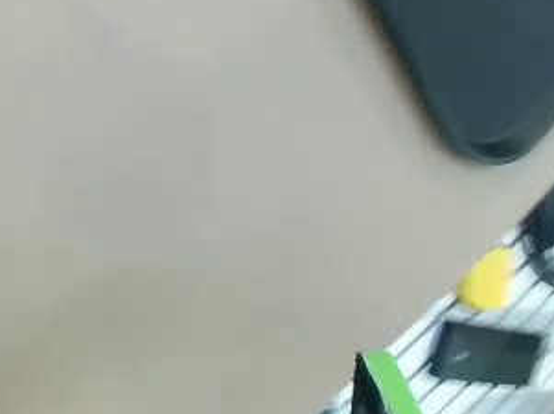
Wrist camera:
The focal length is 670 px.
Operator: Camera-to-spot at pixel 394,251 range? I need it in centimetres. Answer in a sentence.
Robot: Relative to the camera, the spot at pixel 394,251 sits at a depth of 39.5 cm.
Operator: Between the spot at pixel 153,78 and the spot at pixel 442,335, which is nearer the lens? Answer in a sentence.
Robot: Checking the spot at pixel 442,335 against the spot at pixel 153,78, the one with less depth is the spot at pixel 153,78.
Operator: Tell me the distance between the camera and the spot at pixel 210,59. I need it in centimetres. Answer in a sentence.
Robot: The photo places the spot at pixel 210,59 at a depth of 33.0 cm.
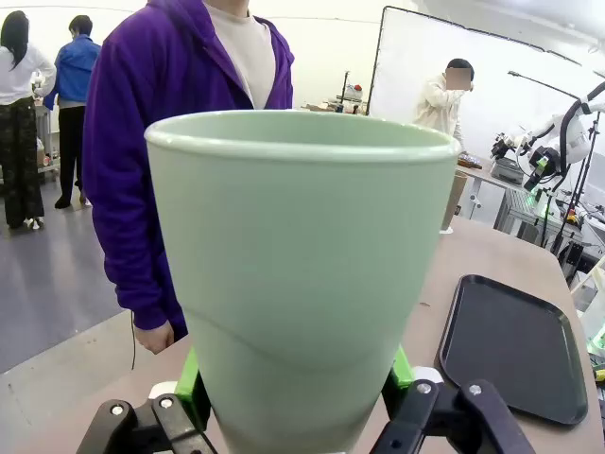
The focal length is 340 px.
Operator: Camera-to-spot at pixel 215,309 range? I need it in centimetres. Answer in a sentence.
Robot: Relative to the camera, the spot at pixel 215,309 sits at a depth of 7.1 cm.
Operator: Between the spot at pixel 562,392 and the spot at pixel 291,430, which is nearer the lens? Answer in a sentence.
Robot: Checking the spot at pixel 291,430 against the spot at pixel 562,392, the one with less depth is the spot at pixel 291,430.
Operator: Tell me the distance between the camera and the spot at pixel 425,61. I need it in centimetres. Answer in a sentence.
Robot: The photo places the spot at pixel 425,61 at a depth of 296.2 cm.
